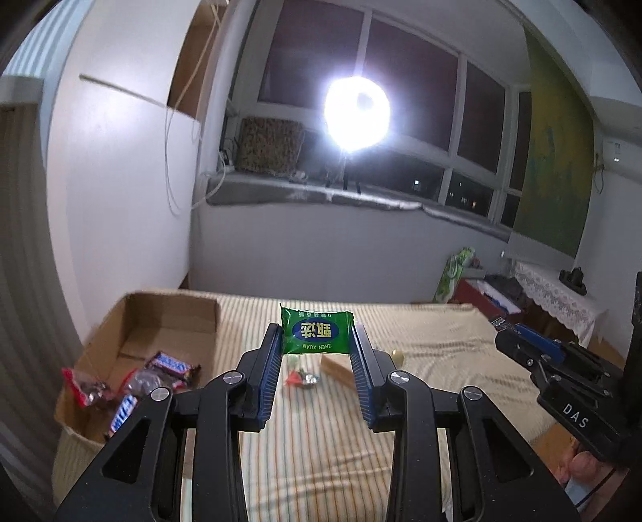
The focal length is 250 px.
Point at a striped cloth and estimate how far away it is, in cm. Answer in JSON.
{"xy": [315, 463], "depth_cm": 19.9}
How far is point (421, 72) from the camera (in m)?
1.303
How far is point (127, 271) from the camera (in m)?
0.363
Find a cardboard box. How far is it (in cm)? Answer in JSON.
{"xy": [175, 323], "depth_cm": 33.9}
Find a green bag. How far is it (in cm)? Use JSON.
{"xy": [308, 332], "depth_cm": 11.3}
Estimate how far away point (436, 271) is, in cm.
105.9
